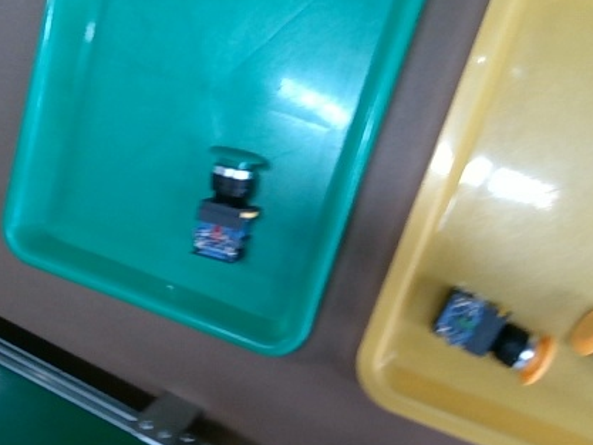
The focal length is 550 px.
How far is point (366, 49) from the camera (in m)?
0.375
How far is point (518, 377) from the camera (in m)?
0.401
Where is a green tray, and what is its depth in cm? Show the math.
Location: (182, 49)
Opposite edges: (42, 40), (367, 153)
Span in the image = √((367 - 42)² + (153 - 40)²) = 344 px
Actual span ≈ 24.7 cm
Distance = focal length · actual span / span in the image = 550 · 24.7 / 344 = 39.5 cm
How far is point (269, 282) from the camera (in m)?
0.419
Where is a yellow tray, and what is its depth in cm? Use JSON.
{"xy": [590, 179], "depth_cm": 36.6}
